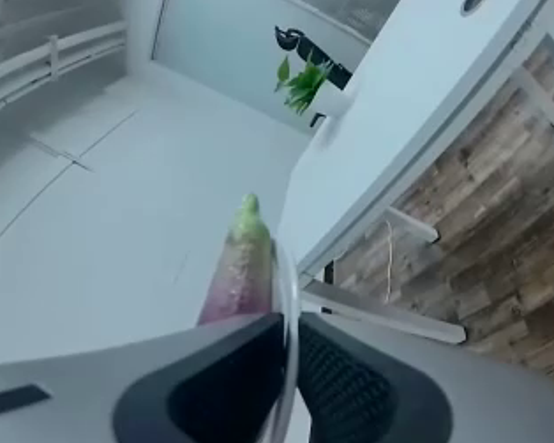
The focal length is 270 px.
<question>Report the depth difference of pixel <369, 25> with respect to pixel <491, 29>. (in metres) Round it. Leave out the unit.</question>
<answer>1.5</answer>
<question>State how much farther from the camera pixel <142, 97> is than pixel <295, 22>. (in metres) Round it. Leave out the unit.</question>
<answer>0.4</answer>
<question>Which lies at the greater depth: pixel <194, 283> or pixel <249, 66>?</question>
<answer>pixel <249, 66></answer>
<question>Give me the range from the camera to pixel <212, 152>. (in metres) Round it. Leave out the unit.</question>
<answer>2.2</answer>
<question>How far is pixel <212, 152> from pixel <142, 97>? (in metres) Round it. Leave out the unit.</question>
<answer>1.0</answer>
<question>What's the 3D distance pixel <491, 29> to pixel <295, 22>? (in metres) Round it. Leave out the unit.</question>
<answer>2.2</answer>
